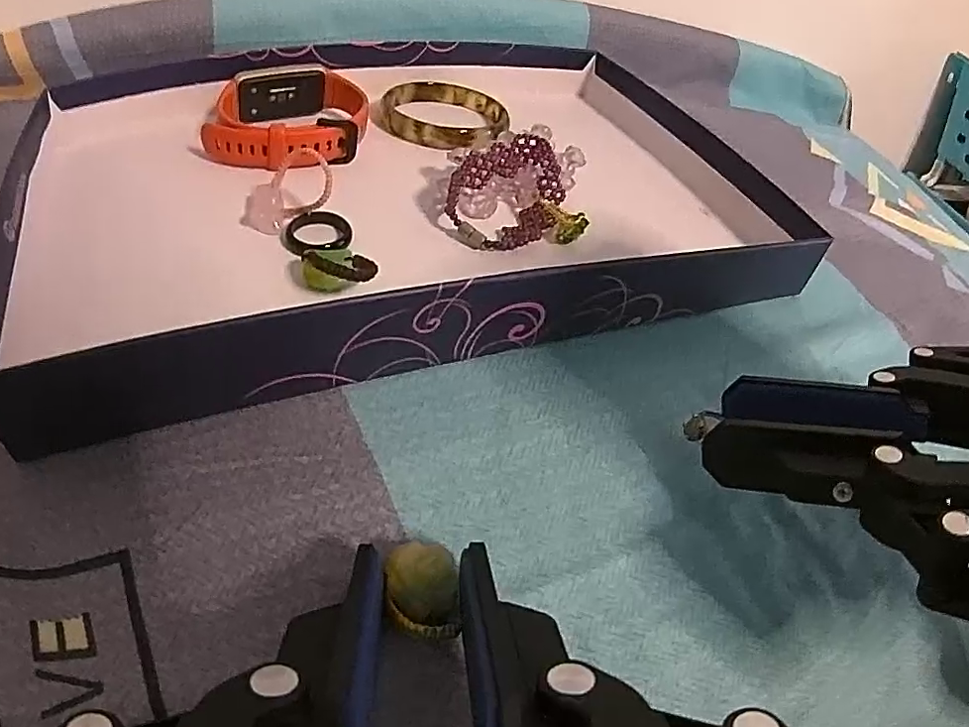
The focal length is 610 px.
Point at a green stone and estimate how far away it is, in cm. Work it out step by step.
Location: (419, 582)
Edges: (420, 540), (421, 637)
Apparent span = √((421 - 420)² + (637 - 540)²) = 97 px
Physical span ≈ 2.0 cm
Distance from the camera = focal length · physical span / apparent span = 610 · 2.0 / 97 = 12.6 cm
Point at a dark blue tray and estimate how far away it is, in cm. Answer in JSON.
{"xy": [311, 375], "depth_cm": 15.2}
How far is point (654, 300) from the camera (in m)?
0.182
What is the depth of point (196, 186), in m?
0.211
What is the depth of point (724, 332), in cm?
19.8
